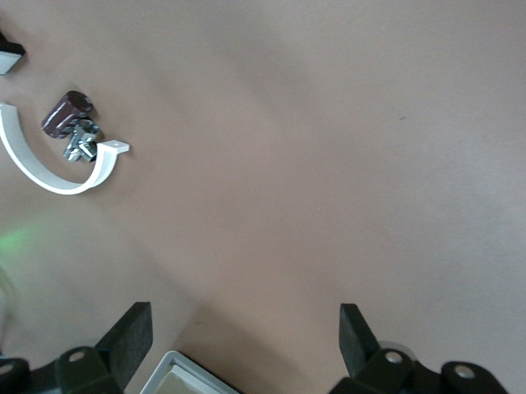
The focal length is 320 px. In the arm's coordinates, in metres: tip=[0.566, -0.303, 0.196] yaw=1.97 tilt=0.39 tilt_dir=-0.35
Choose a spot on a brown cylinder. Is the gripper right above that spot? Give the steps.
Brown cylinder: pixel (74, 107)
Going straight down, the gripper lands at: (304, 192)
Offset right in the picture ≈ -0.260 m
Offset up in the picture ≈ 0.092 m
Picture right, in the arm's axes = (cos(yaw), sin(yaw)) = (cos(1.97), sin(1.97)) = (-0.389, 0.921)
Picture up, in the arm's axes = (-sin(yaw), cos(yaw)) = (-0.921, -0.389)
Move = offset right * picture right + offset up * picture up = -0.260 * (-0.389, 0.921) + 0.092 * (-0.921, -0.389) = (0.016, -0.275) m
Goal = tip + move = (0.566, -0.303) + (0.016, -0.275) = (0.582, -0.578) m
Length of the move = sqrt(0.016^2 + (-0.275)^2) = 0.275 m
Lined up (within 0.02 m)? 0.275 >= 0.02, so no
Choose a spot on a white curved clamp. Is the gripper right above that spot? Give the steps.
White curved clamp: pixel (11, 135)
Going straight down, the gripper lands at: (304, 192)
Offset right in the picture ≈ -0.382 m
Offset up in the picture ≈ 0.056 m
Picture right, in the arm's axes = (cos(yaw), sin(yaw)) = (cos(1.97), sin(1.97)) = (-0.389, 0.921)
Picture up, in the arm's axes = (-sin(yaw), cos(yaw)) = (-0.921, -0.389)
Move = offset right * picture right + offset up * picture up = -0.382 * (-0.389, 0.921) + 0.056 * (-0.921, -0.389) = (0.097, -0.374) m
Goal = tip + move = (0.566, -0.303) + (0.097, -0.374) = (0.663, -0.677) m
Length of the move = sqrt(0.097^2 + (-0.374)^2) = 0.386 m
Lined up (within 0.02 m)? 0.386 >= 0.02, so no
